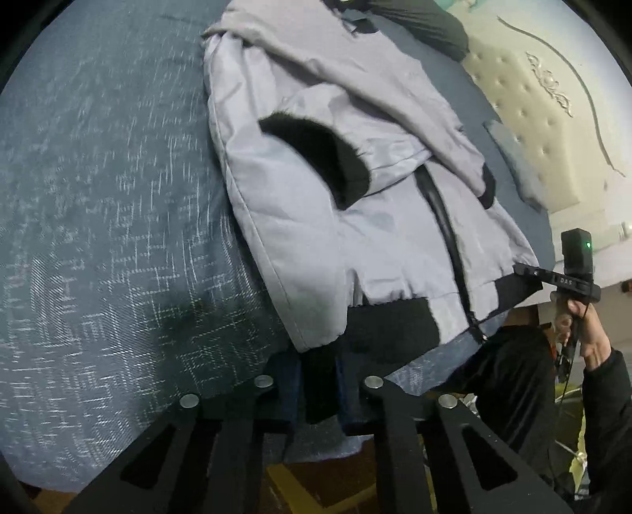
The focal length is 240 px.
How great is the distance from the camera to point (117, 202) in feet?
0.39

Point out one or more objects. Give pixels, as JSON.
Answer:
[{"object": "blue bedcover", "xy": [98, 237]}, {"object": "pale grey jacket", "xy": [395, 237]}, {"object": "cream tufted headboard", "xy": [533, 118]}]

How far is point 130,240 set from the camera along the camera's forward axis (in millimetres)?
119

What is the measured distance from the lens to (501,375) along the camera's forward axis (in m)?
0.29

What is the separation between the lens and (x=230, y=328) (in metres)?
0.14

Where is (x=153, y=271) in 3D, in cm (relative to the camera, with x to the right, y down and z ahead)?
(-9.9, 0.1, 12.3)

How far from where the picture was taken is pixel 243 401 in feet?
0.21

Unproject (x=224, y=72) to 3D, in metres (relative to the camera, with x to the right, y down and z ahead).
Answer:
(-0.078, -0.167, 0.144)

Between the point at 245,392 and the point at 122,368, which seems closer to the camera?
the point at 245,392

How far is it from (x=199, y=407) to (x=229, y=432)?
16mm

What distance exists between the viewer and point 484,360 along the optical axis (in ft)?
1.12

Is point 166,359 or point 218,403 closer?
point 218,403

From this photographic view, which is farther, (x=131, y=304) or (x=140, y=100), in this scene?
(x=140, y=100)

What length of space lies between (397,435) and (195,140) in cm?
21.3

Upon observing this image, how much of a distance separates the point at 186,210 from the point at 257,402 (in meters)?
0.13

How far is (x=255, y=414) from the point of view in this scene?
6.0 centimetres

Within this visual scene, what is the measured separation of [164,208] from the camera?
13.5cm

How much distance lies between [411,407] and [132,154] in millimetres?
221
